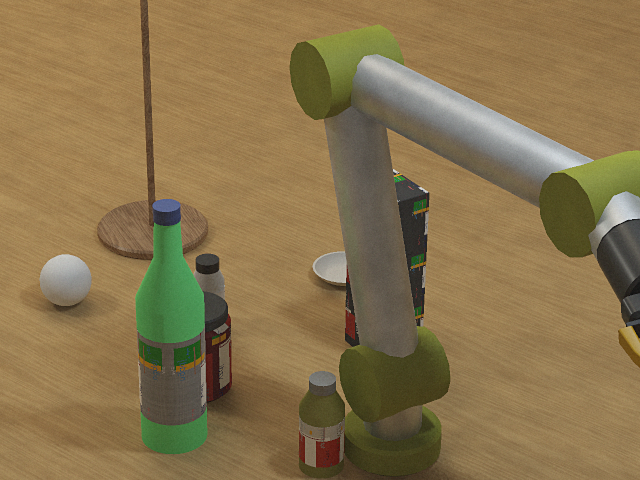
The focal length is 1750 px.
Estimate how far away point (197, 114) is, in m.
2.785
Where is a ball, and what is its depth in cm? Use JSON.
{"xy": [65, 280], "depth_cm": 222.9}
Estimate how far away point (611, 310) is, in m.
2.277
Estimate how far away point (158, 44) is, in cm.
303.3
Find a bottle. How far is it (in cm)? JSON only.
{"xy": [171, 343], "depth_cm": 191.8}
